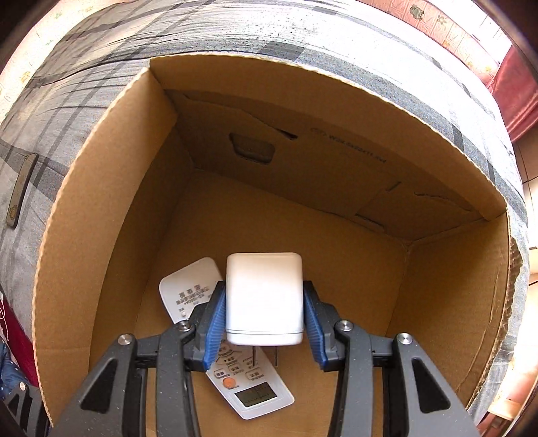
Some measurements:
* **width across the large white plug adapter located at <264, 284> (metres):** 0.038
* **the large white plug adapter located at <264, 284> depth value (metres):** 0.100
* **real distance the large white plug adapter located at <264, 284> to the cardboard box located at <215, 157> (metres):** 0.099
